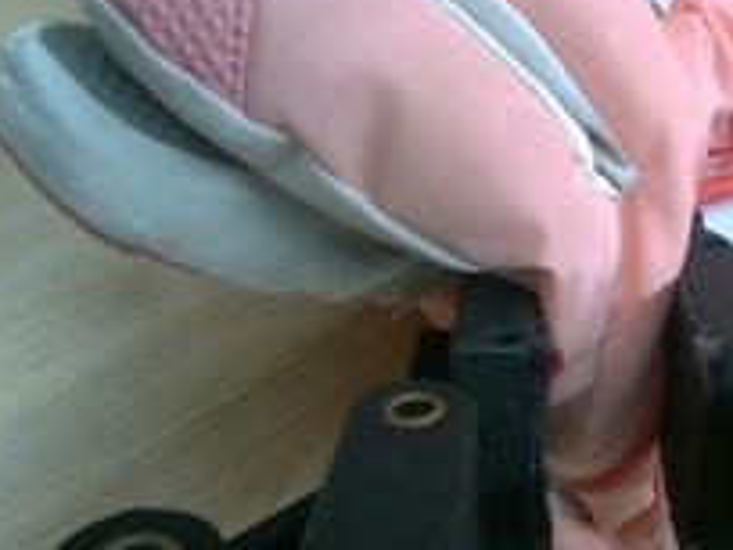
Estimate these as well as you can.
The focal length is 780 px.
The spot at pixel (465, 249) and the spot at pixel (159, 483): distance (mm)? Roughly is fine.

97 mm

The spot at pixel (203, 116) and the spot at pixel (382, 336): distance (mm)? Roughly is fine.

105 mm

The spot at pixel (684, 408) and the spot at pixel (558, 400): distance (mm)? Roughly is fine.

14 mm

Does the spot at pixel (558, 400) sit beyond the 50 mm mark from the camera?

Yes

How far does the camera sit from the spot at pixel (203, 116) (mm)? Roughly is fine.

74 mm

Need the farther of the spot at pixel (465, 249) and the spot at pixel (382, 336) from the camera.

The spot at pixel (382, 336)

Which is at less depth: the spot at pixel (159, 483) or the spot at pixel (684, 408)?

The spot at pixel (684, 408)

